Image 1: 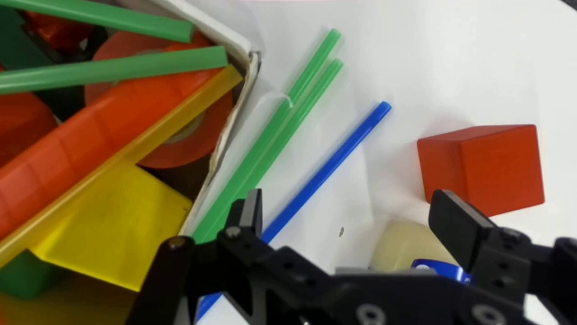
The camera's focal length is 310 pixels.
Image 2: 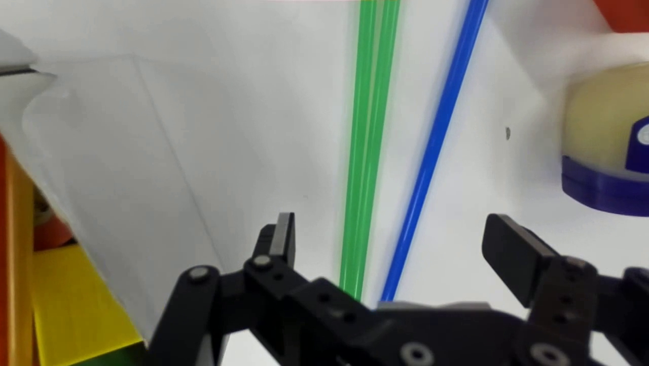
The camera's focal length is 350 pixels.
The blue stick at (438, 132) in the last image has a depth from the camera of 20 cm.
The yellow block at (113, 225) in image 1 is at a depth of 16 cm.
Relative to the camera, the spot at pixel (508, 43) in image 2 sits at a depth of 18 cm.
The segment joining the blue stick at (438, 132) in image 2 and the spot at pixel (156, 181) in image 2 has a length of 15 cm.
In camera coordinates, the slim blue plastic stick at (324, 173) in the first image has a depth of 22 cm.
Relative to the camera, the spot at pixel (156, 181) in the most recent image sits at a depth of 18 cm.
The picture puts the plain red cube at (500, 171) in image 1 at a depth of 18 cm.
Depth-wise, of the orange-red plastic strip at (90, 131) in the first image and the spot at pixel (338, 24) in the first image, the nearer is the orange-red plastic strip at (90, 131) in the first image.
